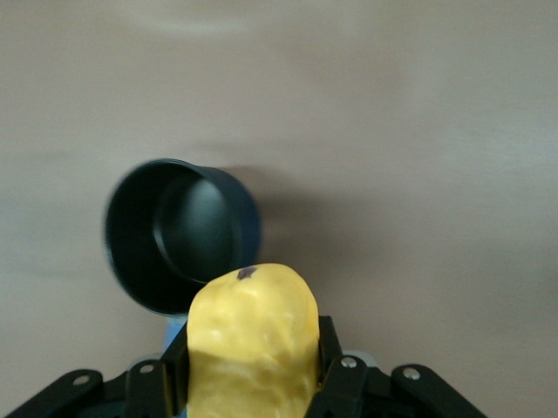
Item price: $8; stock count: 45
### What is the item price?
The item price is $8.

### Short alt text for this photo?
Gripper holding a yellow object near a dark cup

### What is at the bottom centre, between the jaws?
A lumpy yellow object with a dark tip

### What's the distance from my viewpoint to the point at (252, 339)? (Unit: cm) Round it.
12cm.

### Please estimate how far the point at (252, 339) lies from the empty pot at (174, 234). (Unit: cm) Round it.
36cm.

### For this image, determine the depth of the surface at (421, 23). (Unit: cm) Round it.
34cm.

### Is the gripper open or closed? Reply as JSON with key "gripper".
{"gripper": "closed around an object"}

